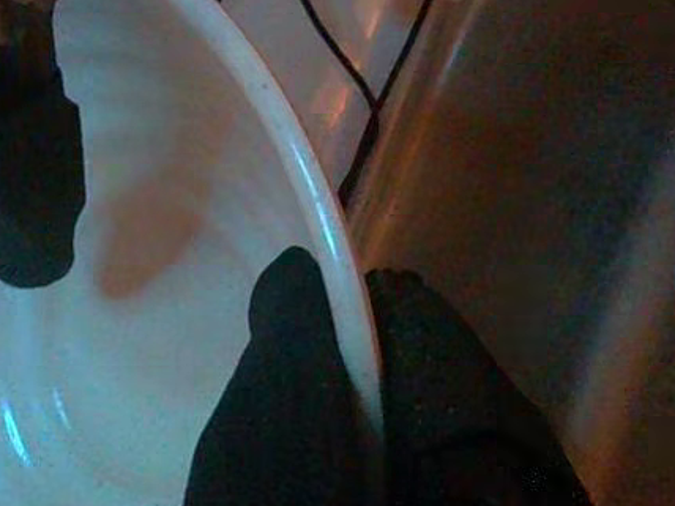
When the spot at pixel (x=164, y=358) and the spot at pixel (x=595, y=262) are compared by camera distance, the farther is the spot at pixel (x=595, y=262).
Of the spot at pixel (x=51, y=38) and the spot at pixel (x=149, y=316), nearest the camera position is the spot at pixel (x=51, y=38).
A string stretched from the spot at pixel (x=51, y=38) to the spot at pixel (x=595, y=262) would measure 38 centimetres.
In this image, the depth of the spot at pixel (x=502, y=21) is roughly 40 centimetres.
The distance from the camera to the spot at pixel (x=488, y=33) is 41 centimetres.
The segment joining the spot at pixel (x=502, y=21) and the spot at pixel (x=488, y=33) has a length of 1 centimetre.
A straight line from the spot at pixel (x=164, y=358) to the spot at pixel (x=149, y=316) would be 1 centimetre long.
